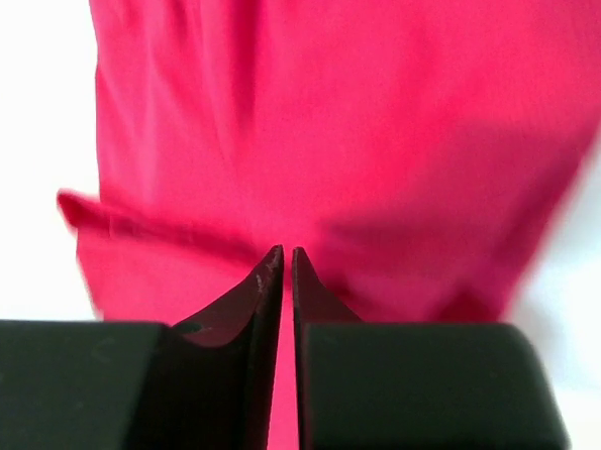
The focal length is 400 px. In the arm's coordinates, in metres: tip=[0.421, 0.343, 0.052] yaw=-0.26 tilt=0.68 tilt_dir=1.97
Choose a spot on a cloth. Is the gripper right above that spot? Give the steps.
Cloth: pixel (393, 121)
Spot straight below the gripper: (309, 236)
Error right in the image: about 0.030 m
Error up in the image: about 0.048 m
Image right, in the arm's axes = (cos(yaw), sin(yaw)) = (cos(-0.26), sin(-0.26)) = (0.966, -0.257)
Image up, in the arm's axes = (-sin(yaw), cos(yaw)) = (0.257, 0.966)
Move = error right * image right + error up * image up = 0.030 * (0.966, -0.257) + 0.048 * (0.257, 0.966) = (0.041, 0.039) m
Goal = tip + move = (0.421, 0.343) + (0.041, 0.039) = (0.462, 0.382) m
Distance to move = sqrt(0.041^2 + 0.039^2) = 0.057 m
Lined up (within 0.02 m)? 0.057 >= 0.02, so no
